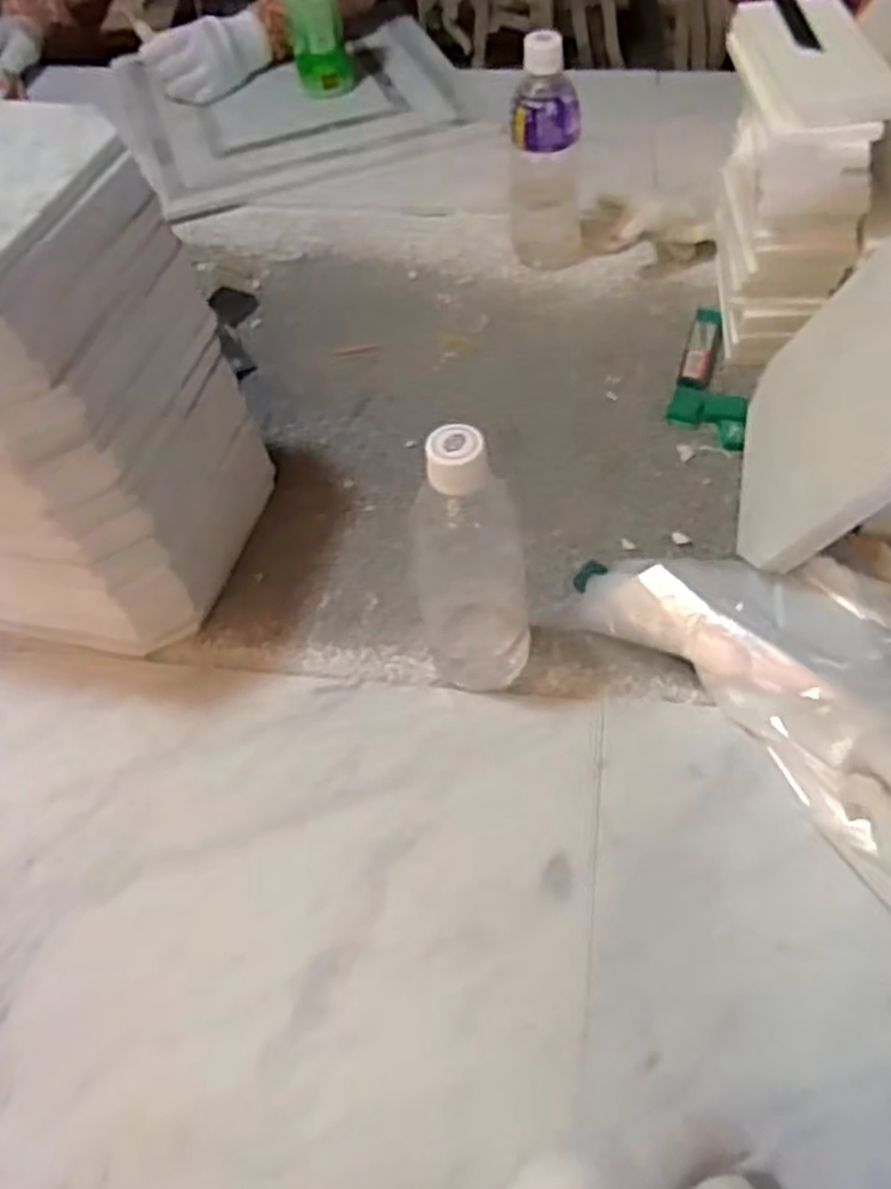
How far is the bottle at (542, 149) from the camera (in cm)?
82.7
